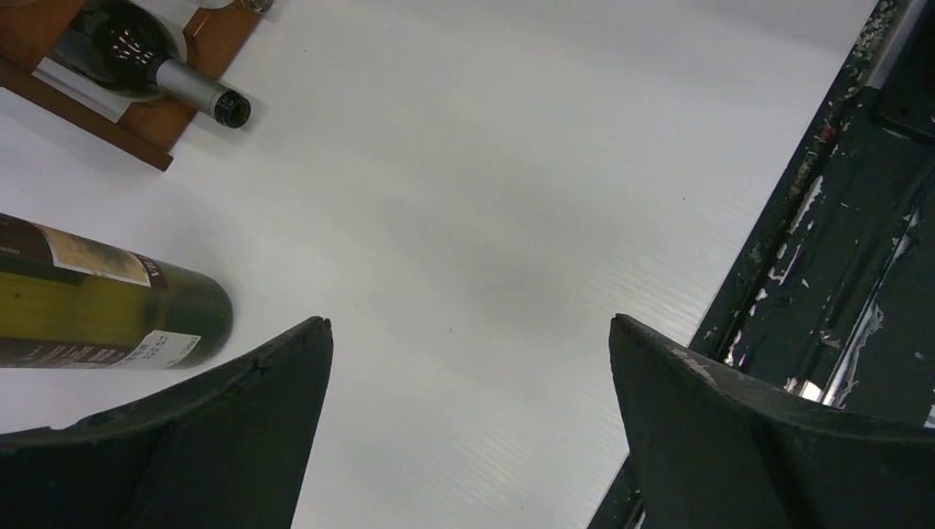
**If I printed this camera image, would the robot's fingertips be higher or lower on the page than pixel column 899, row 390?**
Higher

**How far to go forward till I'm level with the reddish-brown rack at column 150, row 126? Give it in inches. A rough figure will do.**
10 inches

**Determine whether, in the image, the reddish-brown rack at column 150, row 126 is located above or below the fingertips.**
Above

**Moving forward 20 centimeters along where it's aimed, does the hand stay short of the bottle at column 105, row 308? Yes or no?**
No

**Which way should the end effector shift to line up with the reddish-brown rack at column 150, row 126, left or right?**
Left

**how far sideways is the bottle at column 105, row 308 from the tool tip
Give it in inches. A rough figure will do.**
Left 8 inches

